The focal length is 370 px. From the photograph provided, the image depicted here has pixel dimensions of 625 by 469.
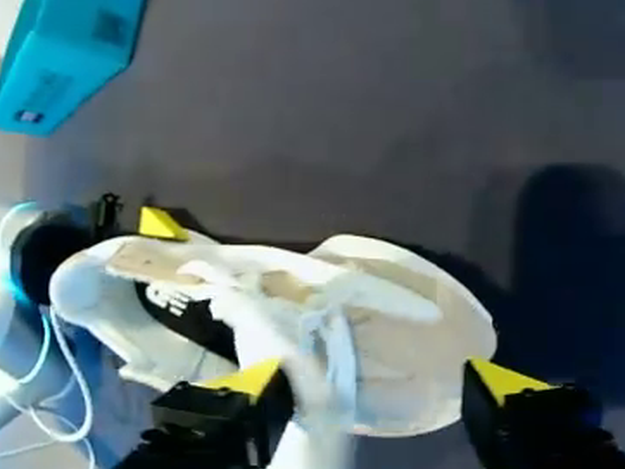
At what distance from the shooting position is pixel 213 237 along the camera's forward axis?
0.925ft

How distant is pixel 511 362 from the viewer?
170 millimetres

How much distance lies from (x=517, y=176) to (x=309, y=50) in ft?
0.531

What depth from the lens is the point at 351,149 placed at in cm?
21.7

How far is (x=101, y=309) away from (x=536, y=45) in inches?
13.38

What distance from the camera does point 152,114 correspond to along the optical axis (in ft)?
1.088

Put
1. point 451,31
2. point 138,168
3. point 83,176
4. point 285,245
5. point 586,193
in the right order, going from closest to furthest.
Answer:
1. point 586,193
2. point 451,31
3. point 285,245
4. point 138,168
5. point 83,176

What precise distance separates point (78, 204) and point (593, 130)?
56.5 centimetres

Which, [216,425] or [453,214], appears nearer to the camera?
[216,425]

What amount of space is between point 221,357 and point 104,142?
0.321 m

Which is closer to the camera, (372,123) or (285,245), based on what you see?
(372,123)

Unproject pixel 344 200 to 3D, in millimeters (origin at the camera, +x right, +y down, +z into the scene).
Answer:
(19, -20, 220)

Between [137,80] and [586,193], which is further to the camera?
[137,80]

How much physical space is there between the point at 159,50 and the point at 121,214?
18.0 centimetres

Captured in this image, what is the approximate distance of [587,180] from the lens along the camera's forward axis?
14.6 centimetres

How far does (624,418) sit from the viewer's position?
0.430ft

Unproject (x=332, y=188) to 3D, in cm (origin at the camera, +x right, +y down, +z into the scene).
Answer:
(1.2, -2.8, 22.5)

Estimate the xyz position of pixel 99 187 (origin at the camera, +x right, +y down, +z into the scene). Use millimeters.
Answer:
(-271, -56, 398)

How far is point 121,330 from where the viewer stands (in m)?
0.242

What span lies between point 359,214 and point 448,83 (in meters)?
0.094

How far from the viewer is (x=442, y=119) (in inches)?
7.35

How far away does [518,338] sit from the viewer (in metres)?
0.168

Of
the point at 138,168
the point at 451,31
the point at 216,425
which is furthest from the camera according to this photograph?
the point at 138,168
